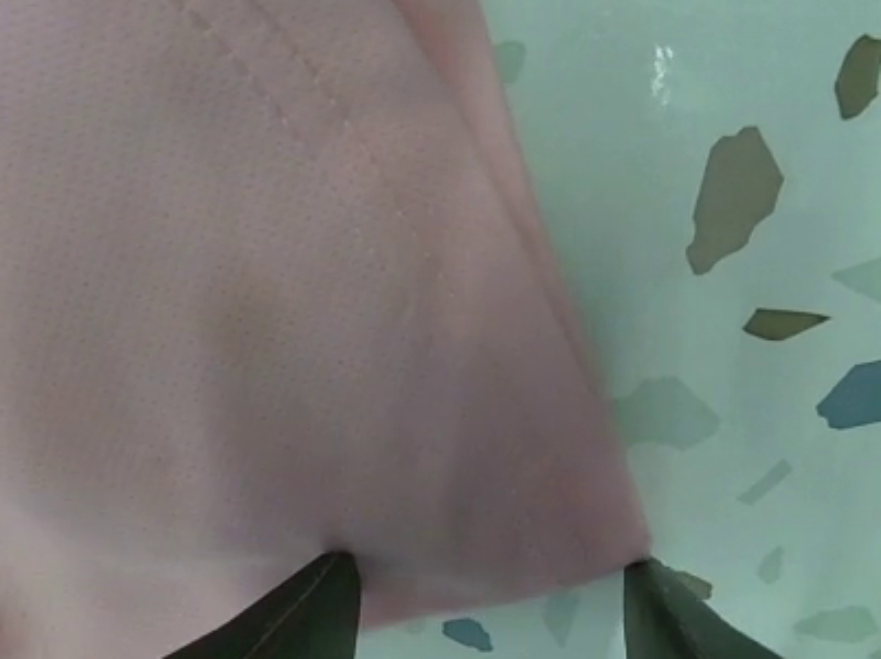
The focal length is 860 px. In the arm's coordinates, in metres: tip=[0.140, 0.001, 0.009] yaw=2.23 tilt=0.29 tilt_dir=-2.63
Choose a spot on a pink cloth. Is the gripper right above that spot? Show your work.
Pink cloth: pixel (196, 308)
Spot straight below the gripper: (487, 556)
Gap right in the image ≈ -0.040 m
Gap up in the image ≈ 0.048 m
Image right, in the arm's axes = (cos(yaw), sin(yaw)) = (cos(2.23), sin(2.23)) = (-0.612, 0.790)
Image up, in the arm's axes = (-sin(yaw), cos(yaw)) = (-0.790, -0.612)
Move = gap right · image right + gap up · image up = -0.040 · (-0.612, 0.790) + 0.048 · (-0.790, -0.612) = (-0.013, -0.061) m
Target = tip + move = (0.140, 0.001) + (-0.013, -0.061) = (0.127, -0.060) m
Length of the move = √((-0.013)² + (-0.061)²) = 0.062 m
Lined up (within 0.02 m)? 0.062 ≥ 0.02, so no
